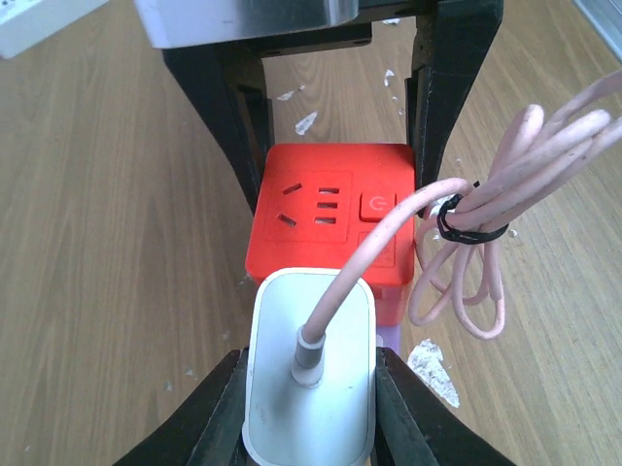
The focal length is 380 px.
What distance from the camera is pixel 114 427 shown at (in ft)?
0.714

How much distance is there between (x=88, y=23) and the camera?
0.404 metres

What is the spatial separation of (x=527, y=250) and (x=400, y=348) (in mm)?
88

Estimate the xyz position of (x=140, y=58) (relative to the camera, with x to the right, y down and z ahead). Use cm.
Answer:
(-16.0, -16.9, 35.7)

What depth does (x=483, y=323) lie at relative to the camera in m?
0.198

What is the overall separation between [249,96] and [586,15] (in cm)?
27.0

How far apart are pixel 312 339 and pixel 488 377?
152 mm

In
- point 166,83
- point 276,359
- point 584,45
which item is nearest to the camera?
point 276,359

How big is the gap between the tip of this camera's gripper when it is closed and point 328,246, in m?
0.050

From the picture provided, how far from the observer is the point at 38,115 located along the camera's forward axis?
0.356 m

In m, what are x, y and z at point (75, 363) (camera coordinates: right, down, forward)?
(-0.149, 0.081, 0.240)

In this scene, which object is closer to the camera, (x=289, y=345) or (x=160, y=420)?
(x=289, y=345)

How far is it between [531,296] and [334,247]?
128 millimetres

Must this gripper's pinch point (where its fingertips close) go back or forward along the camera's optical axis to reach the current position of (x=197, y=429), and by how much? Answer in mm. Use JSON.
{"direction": "back", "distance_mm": 37}

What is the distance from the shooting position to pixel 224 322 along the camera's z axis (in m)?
0.229

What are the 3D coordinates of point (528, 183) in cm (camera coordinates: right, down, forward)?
(4.8, -1.2, 8.3)

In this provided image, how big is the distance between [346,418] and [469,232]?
2.26 inches

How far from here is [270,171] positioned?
152 millimetres

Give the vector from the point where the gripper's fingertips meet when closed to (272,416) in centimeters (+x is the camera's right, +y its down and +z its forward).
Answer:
(-0.8, 0.3, -1.6)

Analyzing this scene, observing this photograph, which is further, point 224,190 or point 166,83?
point 166,83

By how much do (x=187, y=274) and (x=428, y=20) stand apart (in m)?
0.198

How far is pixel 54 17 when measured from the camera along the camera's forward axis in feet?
1.318

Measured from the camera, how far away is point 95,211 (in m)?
0.290

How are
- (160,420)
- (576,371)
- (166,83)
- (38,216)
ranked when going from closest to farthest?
(576,371) → (160,420) → (38,216) → (166,83)

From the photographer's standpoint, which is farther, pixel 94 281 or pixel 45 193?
pixel 45 193

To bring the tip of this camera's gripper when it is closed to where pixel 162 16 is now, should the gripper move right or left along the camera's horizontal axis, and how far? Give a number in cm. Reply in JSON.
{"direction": "left", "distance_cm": 3.5}

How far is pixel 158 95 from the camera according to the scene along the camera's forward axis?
33.0cm
